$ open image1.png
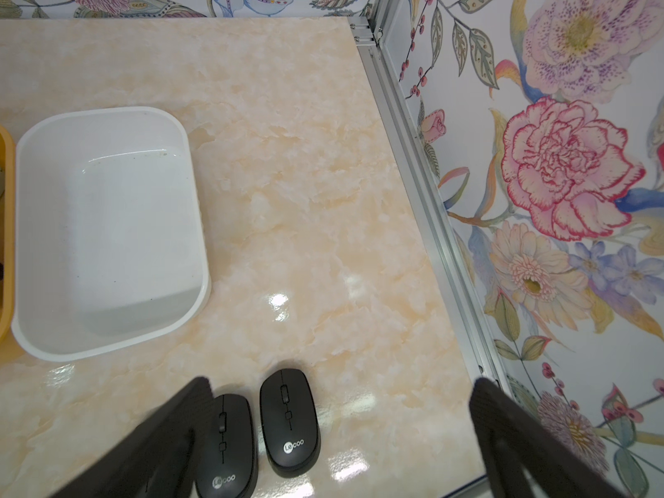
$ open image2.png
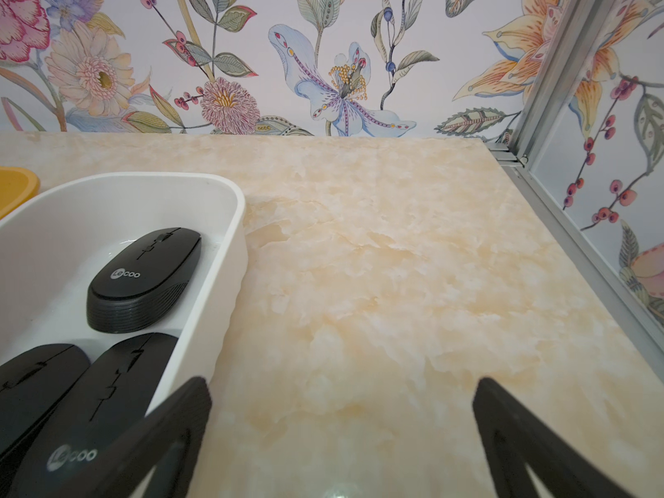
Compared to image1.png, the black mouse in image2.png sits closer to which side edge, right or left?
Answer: left
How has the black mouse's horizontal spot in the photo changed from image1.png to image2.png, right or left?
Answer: left
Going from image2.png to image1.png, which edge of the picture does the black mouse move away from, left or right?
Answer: left
